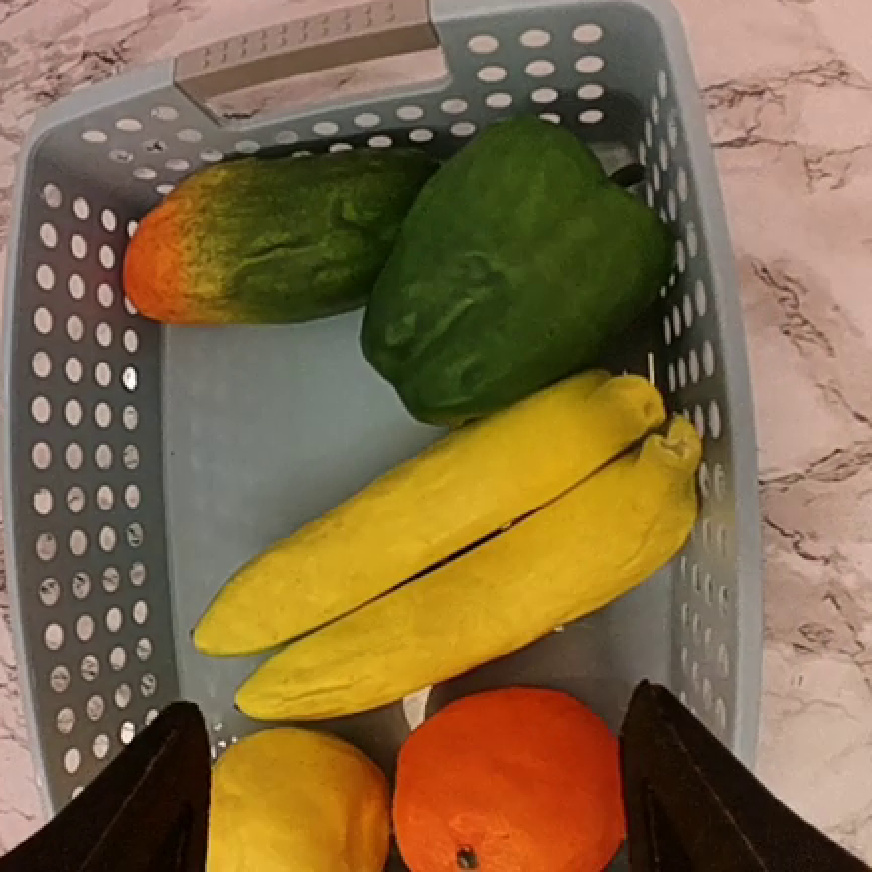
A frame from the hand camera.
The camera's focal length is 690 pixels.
Q: If the image were cropped to keep only x < width / 2, would the lemon be cut out?
A: no
Q: If the image were rotated 90 degrees counterclockwise, would the bananas be below or above the green-and-orange fruit located at (279, 237)?
A: above
Q: Which side of the lemon is the inner side, facing the green pepper located at (517, 287), in the image, left or right?
A: right
Q: Which way, right or left in the camera's view, would the bananas move if kicked on the side turned away from the green-and-orange fruit located at (279, 237)?
A: left
